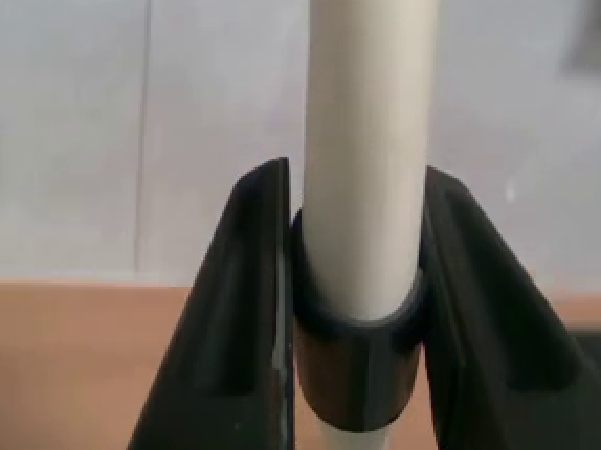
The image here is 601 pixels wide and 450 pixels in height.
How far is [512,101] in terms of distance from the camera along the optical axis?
0.73m

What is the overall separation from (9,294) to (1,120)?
181 millimetres

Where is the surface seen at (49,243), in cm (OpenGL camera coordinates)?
(-27.1, -2.1, -73.0)

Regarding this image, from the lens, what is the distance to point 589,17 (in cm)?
69.2

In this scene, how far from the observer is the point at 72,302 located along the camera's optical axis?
709 millimetres

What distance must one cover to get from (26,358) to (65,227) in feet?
0.50

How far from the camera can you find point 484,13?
0.67m

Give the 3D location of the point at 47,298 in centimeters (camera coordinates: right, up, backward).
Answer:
(-26.4, -7.7, -70.3)

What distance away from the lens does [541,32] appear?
0.69 meters

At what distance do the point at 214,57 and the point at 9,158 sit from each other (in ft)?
0.74

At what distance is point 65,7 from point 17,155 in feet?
0.53

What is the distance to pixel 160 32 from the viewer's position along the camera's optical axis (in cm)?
61.8

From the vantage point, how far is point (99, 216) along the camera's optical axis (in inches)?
28.46

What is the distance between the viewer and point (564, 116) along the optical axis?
75.6cm

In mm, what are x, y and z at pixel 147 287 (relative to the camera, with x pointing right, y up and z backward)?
(-171, -71, -758)

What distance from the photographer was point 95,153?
677 millimetres
